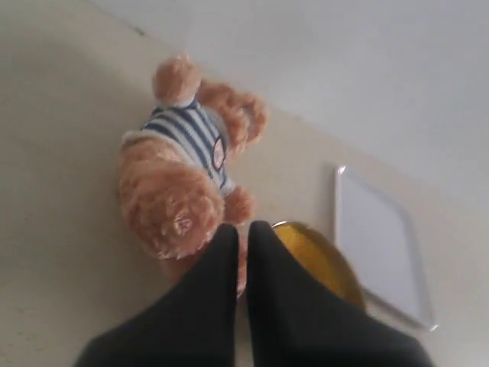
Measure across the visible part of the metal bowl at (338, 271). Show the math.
True span: about 12.3 cm
Edges: (283, 221), (365, 302)
Span in the image = sqrt((365 - 283)^2 + (302 - 221)^2) = 115 px
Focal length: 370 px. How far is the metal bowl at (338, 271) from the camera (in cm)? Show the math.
Depth = focal length * true span / span in the image = 370 * 12.3 / 115 = 39.6 cm
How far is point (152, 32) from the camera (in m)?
0.616
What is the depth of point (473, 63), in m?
0.635
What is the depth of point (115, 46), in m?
0.543
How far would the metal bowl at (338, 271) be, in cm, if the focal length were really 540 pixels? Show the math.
Depth = focal length * true span / span in the image = 540 * 12.3 / 115 = 57.8 cm
